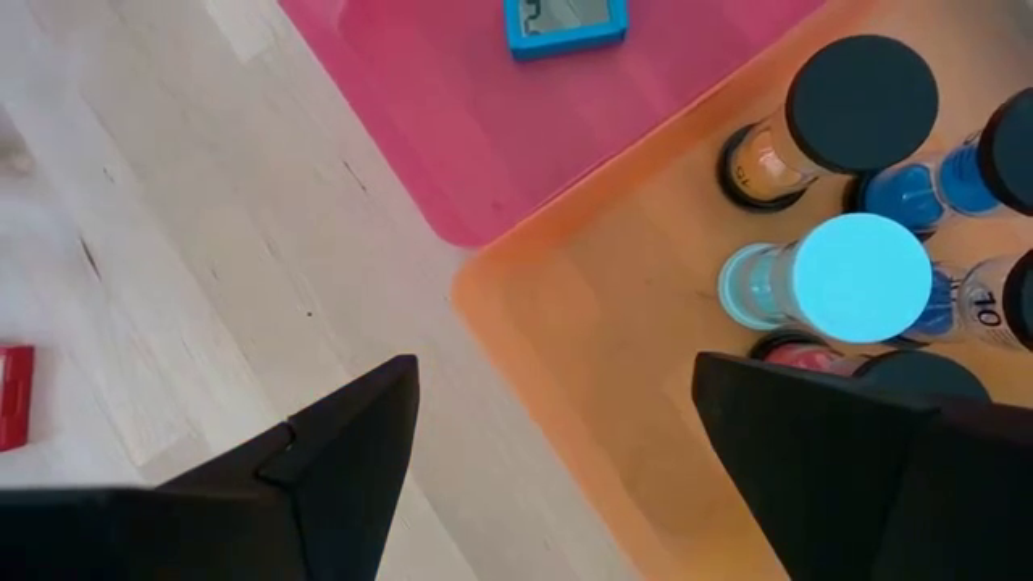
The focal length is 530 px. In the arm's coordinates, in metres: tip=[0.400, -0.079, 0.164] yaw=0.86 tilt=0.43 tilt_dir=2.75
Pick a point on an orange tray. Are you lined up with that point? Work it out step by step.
Orange tray: pixel (586, 297)
Spot straight below the gripper: (579, 338)
Gap right in the image ≈ 0.004 m
Gap up in the image ≈ 0.022 m
Image right, in the arm's axes = (cos(yaw), sin(yaw)) = (cos(0.86), sin(0.86)) = (0.652, 0.758)
Image up, in the arm's axes = (-sin(yaw), cos(yaw)) = (-0.758, 0.652)
Move = gap right × image right + gap up × image up = 0.004 × (0.652, 0.758) + 0.022 × (-0.758, 0.652) = (-0.014, 0.017) m
Goal = tip + move = (0.400, -0.079) + (-0.014, 0.017) = (0.386, -0.062) m
Length of the move = √((-0.014)² + 0.017²) = 0.022 m
Lined up (within 0.02 m)? 0.022 ≥ 0.02, so no
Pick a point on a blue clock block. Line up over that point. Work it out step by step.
Blue clock block: pixel (554, 26)
Spot straight below the gripper: (579, 338)
Gap right in the image ≈ -0.013 m
Gap up in the image ≈ 0.163 m
Image right, in the arm's axes = (cos(yaw), sin(yaw)) = (cos(0.86), sin(0.86)) = (0.652, 0.758)
Image up, in the arm's axes = (-sin(yaw), cos(yaw)) = (-0.758, 0.652)
Move = gap right × image right + gap up × image up = -0.013 × (0.652, 0.758) + 0.163 × (-0.758, 0.652) = (-0.132, 0.096) m
Goal = tip + move = (0.400, -0.079) + (-0.132, 0.096) = (0.268, 0.017) m
Length of the move = √((-0.132)² + 0.096²) = 0.163 m
Lined up before the move (within 0.02 m)? 0.163 ≥ 0.02, so no
